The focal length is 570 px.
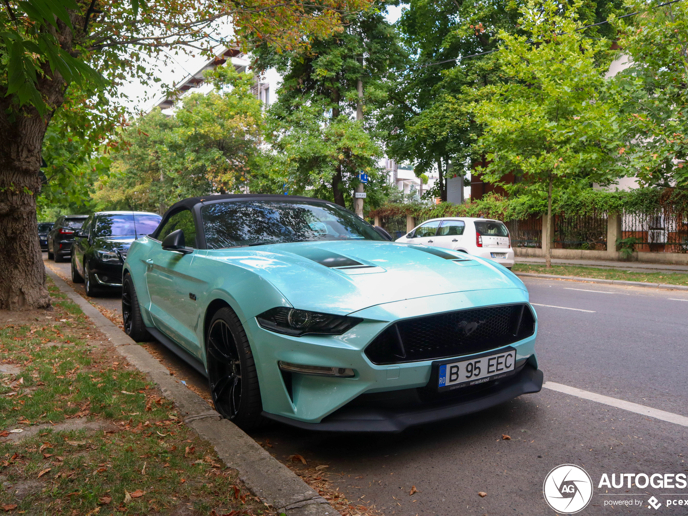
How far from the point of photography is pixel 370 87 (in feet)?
79.9

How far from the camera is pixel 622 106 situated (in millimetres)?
14812

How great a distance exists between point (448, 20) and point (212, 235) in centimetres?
2767

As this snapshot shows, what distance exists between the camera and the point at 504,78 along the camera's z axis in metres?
25.9

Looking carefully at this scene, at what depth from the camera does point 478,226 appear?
15.7 meters

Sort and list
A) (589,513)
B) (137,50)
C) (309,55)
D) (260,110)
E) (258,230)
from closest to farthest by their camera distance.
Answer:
(589,513) < (258,230) < (137,50) < (309,55) < (260,110)

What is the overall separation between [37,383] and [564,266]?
17251 mm

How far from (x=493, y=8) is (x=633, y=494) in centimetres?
2598

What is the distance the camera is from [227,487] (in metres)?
2.67

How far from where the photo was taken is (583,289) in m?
12.6

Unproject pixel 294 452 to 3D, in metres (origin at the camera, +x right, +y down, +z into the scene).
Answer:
(-0.30, 1.17, 3.40)

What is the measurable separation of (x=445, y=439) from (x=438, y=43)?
28.9m

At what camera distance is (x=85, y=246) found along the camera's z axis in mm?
11362

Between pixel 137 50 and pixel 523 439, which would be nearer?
pixel 523 439

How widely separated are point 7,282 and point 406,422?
6872mm

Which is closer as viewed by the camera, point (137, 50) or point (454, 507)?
point (454, 507)

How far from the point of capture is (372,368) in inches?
115

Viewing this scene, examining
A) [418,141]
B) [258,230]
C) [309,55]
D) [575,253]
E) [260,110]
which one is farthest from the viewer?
[260,110]

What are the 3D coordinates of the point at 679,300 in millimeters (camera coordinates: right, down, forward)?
(6155, 777, 10436)

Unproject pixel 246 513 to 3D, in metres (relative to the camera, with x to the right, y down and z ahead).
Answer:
(-0.42, 1.10, 2.43)

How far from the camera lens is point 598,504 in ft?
8.81

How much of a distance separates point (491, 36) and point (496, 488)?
2665 cm

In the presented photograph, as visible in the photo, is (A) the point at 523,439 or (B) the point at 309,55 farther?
(B) the point at 309,55
